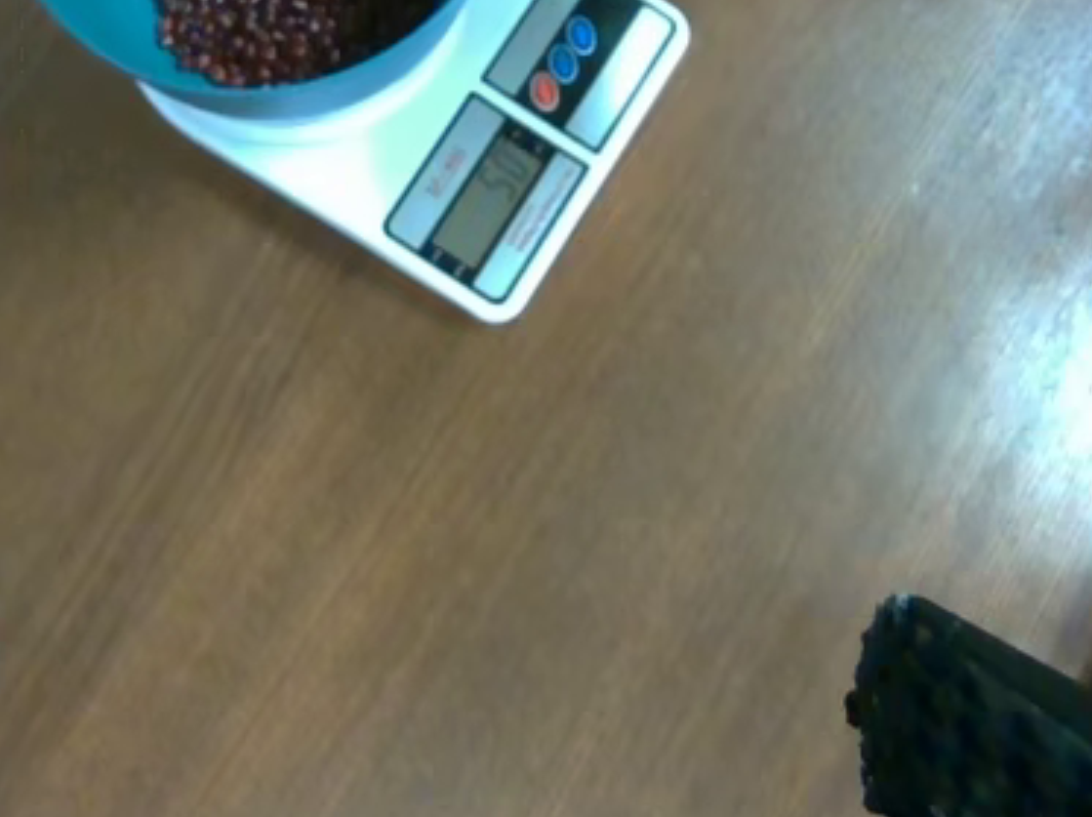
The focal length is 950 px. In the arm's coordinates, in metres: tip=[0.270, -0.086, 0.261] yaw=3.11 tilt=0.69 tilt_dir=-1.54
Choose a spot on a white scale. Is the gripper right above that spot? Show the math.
White scale: pixel (455, 171)
Going straight down, the gripper lands at: (468, 561)
Offset right in the image ~ -0.005 m
Offset up in the image ~ 0.149 m
Image right, in the arm's axes = (cos(yaw), sin(yaw)) = (cos(3.11), sin(3.11)) = (-1.000, 0.032)
Image up, in the arm's axes = (-sin(yaw), cos(yaw)) = (-0.032, -1.000)
Move = offset right * image right + offset up * image up = -0.005 * (-1.000, 0.032) + 0.149 * (-0.032, -1.000) = (0.000, -0.149) m
Target = tip + move = (0.270, -0.086) + (0.000, -0.149) = (0.270, -0.235) m
Length of the move = sqrt(0.000**2 + (-0.149)**2) = 0.149 m
Lined up (within 0.02 m)? 0.149 >= 0.02, so no
